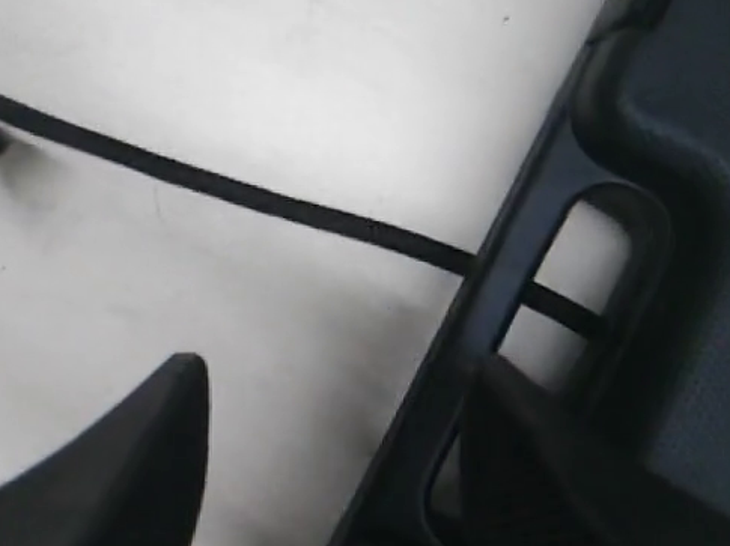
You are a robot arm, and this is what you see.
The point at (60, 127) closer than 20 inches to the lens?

Yep.

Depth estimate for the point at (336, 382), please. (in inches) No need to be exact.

~9 inches.

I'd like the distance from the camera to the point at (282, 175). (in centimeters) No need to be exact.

~22 centimeters.

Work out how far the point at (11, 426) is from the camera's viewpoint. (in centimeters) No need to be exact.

~22 centimeters.

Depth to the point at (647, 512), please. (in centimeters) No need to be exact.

~8 centimeters.

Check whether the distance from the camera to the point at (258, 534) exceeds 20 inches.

Nope.

